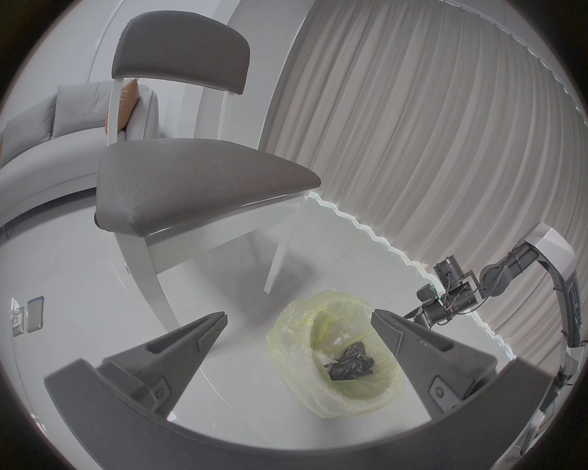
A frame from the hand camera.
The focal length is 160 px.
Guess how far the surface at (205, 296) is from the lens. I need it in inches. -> 18.5
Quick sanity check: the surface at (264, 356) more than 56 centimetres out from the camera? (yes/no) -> No
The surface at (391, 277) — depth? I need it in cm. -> 92.4
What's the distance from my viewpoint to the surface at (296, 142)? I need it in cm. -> 161.9
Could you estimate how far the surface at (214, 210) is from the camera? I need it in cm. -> 14.5
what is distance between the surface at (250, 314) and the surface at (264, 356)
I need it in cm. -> 14.2
